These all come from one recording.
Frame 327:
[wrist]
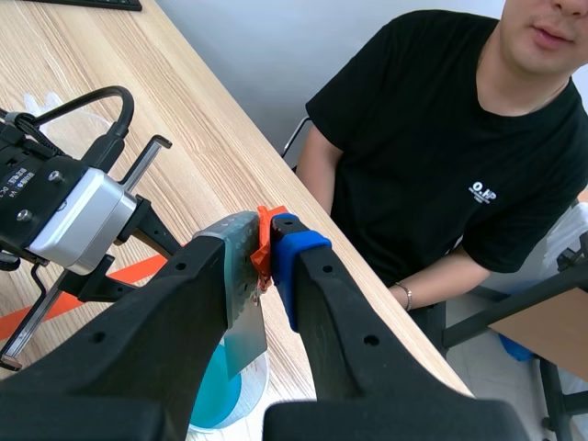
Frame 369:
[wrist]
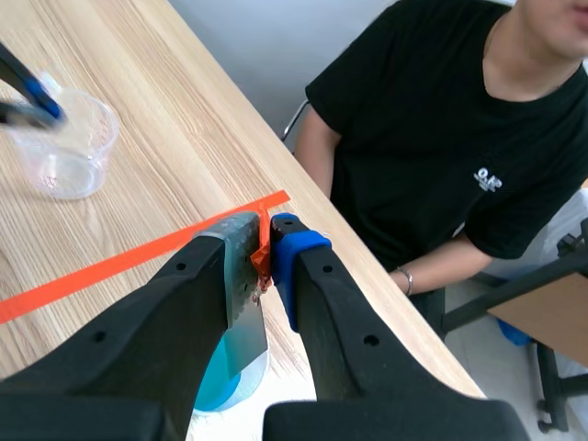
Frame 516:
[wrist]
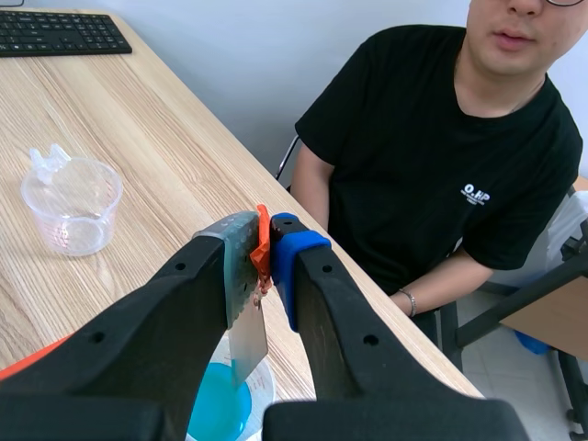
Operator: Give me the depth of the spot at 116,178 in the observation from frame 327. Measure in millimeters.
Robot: Approx. 451 millimeters.
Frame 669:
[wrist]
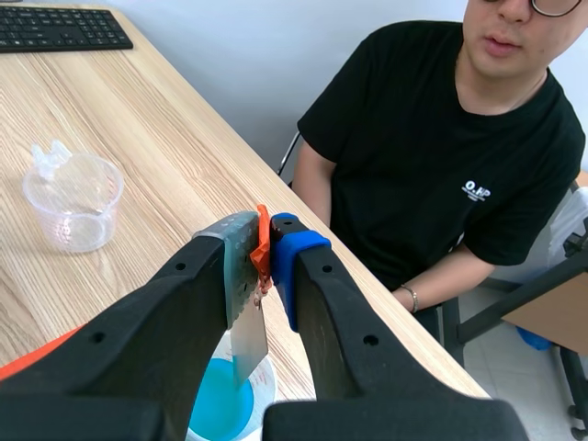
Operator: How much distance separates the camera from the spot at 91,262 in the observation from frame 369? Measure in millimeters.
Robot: Approx. 369 millimeters.
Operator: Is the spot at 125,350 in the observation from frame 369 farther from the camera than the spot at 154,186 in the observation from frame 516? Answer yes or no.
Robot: No.
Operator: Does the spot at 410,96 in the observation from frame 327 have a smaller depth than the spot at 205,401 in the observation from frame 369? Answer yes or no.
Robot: No.
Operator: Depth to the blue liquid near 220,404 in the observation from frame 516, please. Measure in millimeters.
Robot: Approx. 366 millimeters.
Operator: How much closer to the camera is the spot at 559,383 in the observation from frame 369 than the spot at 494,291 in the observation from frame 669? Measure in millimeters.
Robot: 259 millimeters.
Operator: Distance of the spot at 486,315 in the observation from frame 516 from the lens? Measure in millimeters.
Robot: Approx. 1239 millimeters.
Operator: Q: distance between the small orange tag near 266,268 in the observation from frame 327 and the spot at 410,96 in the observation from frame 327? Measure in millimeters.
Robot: Approx. 569 millimeters.
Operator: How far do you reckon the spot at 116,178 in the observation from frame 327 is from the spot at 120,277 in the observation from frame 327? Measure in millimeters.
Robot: Approx. 138 millimeters.
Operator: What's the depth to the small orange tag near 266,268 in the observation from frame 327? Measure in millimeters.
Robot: Approx. 121 millimeters.
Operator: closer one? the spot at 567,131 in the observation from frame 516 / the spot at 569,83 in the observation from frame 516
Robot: The spot at 567,131 in the observation from frame 516.
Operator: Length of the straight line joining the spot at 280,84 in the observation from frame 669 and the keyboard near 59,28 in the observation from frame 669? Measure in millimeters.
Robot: Approx. 482 millimeters.
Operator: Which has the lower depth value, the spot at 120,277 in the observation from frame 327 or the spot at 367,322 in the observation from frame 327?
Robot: The spot at 367,322 in the observation from frame 327.
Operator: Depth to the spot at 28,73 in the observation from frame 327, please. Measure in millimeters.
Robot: Approx. 483 millimeters.
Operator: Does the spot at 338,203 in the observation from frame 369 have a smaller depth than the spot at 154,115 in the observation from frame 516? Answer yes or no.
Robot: No.
